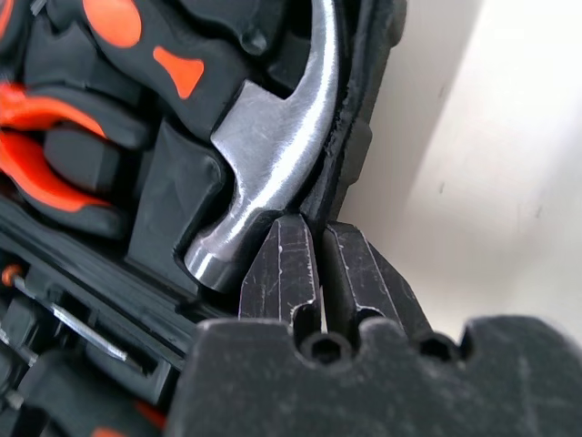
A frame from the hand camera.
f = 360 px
Q1. The hammer at pixel (274, 155) and the spot at (120, 65): which of them is farther from the lens?
A1. spot at (120, 65)

Q2. How far off is the spot at (431, 32) from whoever took this picture (millimetres)? Just the number.
A2. 114

Q3. Tell me the distance between the camera and the spot at (387, 313). I need it in millimetres. Just the number.
A3. 63

Q4. Say which is more distant from the camera: the spot at (173, 418) or the spot at (286, 36).
A4. spot at (286, 36)

